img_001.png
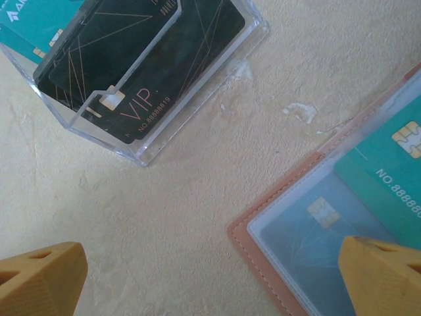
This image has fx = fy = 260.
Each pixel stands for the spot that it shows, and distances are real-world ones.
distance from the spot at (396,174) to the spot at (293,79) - 6.1 cm
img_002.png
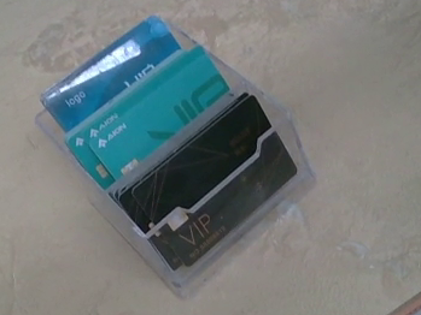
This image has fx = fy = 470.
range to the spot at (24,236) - 29.1 cm
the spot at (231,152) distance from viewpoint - 25.7 cm
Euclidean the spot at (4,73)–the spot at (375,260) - 33.1 cm
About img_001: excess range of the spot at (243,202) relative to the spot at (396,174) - 3.5 cm
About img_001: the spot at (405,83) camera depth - 10.6 cm
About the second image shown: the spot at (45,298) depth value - 26.1 cm
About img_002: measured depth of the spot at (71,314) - 25.3 cm
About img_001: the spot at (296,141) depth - 12.1 cm
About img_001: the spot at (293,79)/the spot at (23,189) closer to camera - The spot at (293,79)
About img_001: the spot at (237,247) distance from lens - 12.6 cm
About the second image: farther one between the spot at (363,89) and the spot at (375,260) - The spot at (363,89)
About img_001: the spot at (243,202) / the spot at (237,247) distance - 2.2 cm
